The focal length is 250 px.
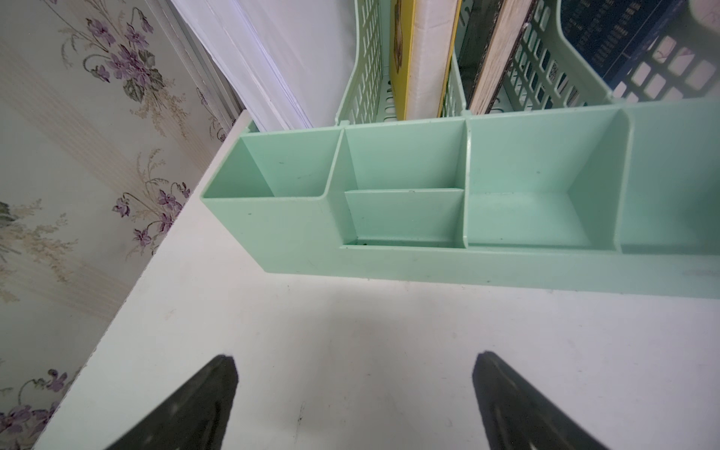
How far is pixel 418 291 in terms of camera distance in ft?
0.611

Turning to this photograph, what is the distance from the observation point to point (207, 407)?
3.11 inches

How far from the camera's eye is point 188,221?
0.912ft

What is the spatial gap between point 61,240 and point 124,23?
0.794 feet

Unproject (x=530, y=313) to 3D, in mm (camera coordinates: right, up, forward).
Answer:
(114, -56, 166)

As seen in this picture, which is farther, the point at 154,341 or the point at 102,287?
the point at 102,287

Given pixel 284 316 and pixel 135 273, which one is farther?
pixel 135 273

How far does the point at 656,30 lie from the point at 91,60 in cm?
49.8

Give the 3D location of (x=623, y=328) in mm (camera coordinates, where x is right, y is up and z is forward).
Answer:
(162, -60, 153)

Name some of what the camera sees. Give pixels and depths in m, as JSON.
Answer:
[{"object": "mint-green file organizer", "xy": [428, 218], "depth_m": 0.176}]

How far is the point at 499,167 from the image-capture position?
0.174 m

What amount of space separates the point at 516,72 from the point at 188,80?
1.459 ft

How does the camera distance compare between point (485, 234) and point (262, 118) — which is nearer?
point (485, 234)

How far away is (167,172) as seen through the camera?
34.3cm

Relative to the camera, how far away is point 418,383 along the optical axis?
15.4 centimetres

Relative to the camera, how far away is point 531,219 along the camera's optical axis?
6.90 inches

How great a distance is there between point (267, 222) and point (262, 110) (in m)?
0.093

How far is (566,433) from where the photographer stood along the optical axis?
5.9 cm
